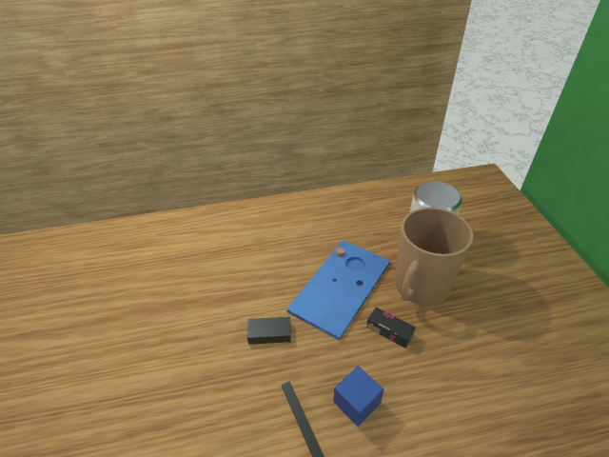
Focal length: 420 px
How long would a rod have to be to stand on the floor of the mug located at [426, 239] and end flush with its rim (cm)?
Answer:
11
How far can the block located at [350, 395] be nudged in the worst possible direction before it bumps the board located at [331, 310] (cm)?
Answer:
6
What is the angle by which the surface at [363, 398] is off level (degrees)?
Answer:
0
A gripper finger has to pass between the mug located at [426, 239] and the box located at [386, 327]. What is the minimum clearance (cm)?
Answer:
3
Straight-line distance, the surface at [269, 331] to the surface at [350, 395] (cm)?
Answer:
15
